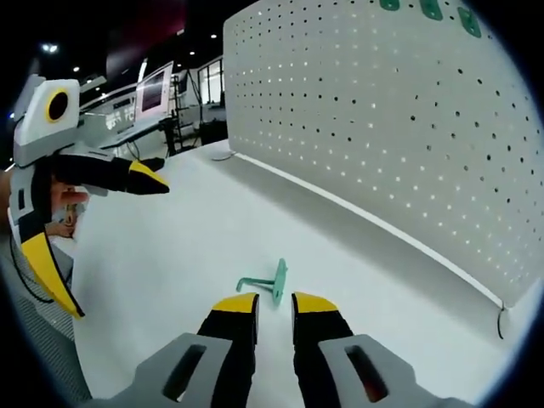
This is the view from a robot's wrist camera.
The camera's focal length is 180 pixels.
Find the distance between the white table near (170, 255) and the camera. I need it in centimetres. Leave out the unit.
18
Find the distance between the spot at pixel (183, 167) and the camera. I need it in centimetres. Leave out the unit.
40
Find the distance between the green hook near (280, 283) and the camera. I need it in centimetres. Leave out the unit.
15
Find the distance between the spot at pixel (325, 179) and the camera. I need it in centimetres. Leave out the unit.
27
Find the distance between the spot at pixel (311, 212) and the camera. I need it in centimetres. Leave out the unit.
25
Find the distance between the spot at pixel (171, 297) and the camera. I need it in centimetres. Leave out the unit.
14
